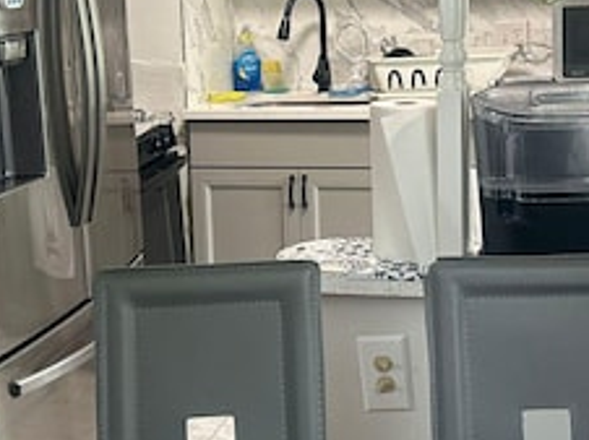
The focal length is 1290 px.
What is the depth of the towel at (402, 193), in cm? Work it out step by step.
Edge pixels: (402, 99), (403, 263)
Real size ≈ 27.4 cm
Size in pixels = √((403 − 402)² + (263 − 99)²) = 164 px
Depth = focal length × real size ÷ size in pixels = 1290 × 27.4 ÷ 164 = 215.5 cm
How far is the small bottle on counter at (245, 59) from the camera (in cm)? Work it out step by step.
Edge pixels: (244, 26), (247, 93)
Real size ≈ 24.1 cm
Size in pixels = √((247 − 244)² + (93 − 26)²) = 67 px
Depth = focal length × real size ÷ size in pixels = 1290 × 24.1 ÷ 67 = 464.0 cm
